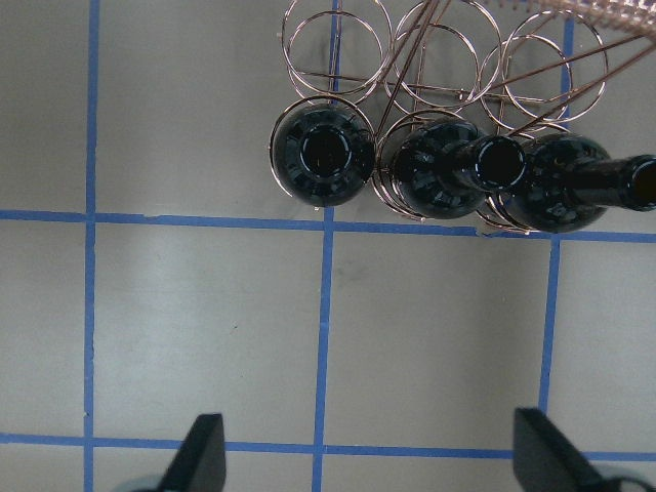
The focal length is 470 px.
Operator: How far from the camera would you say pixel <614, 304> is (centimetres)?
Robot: Approx. 50.2 centimetres
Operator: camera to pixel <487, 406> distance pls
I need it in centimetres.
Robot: Approx. 50.8 centimetres
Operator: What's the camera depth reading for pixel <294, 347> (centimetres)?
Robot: Approx. 50.0 centimetres
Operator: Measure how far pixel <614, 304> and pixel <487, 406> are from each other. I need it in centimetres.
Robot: Approx. 17.3 centimetres
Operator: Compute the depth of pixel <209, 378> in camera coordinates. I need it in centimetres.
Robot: Approx. 50.1 centimetres
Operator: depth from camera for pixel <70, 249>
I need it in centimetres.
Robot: Approx. 48.9 centimetres
